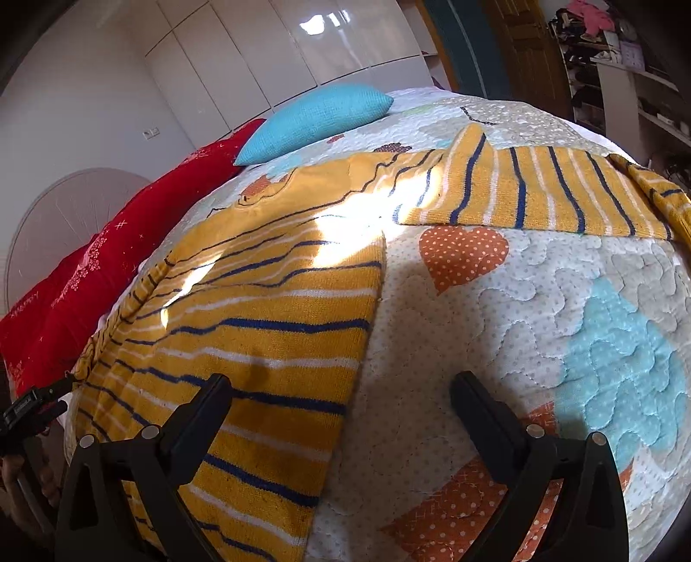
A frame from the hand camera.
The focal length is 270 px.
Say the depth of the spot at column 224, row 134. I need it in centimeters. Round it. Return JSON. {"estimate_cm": 190}
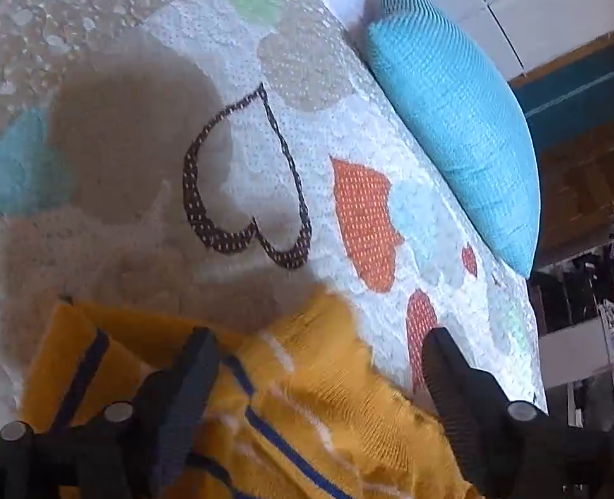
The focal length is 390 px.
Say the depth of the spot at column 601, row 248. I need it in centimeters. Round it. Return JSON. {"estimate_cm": 188}
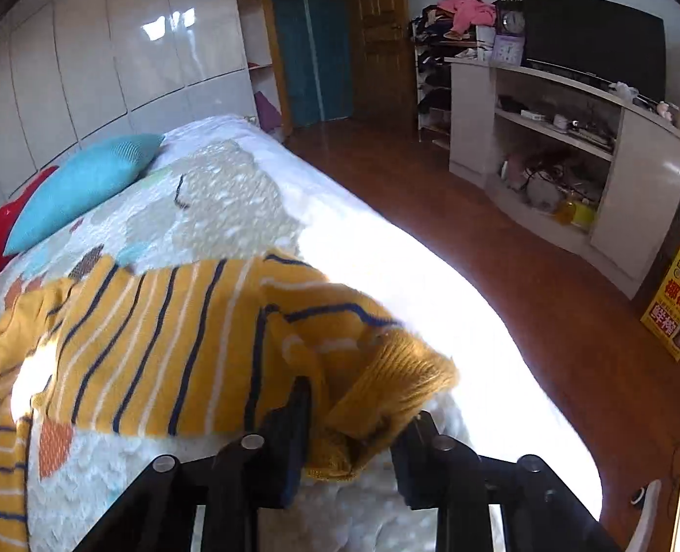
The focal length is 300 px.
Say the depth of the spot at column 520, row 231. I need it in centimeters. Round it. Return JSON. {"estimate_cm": 122}
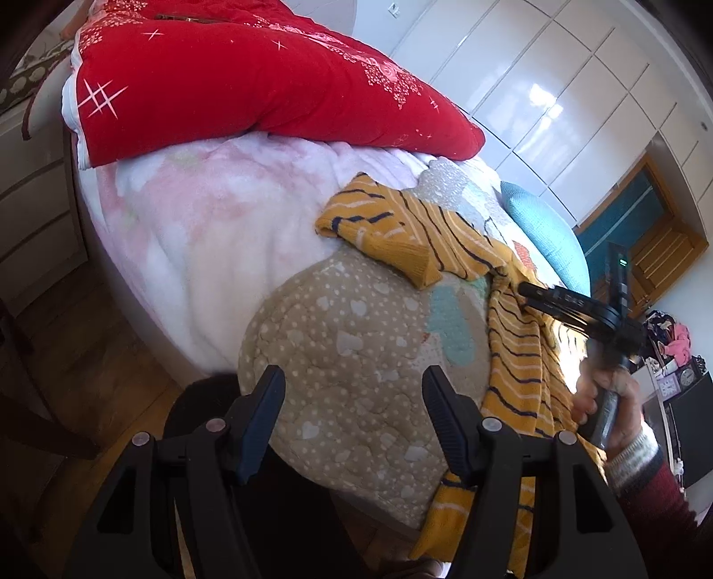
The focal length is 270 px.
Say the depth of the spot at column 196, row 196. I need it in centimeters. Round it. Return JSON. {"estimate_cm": 18}
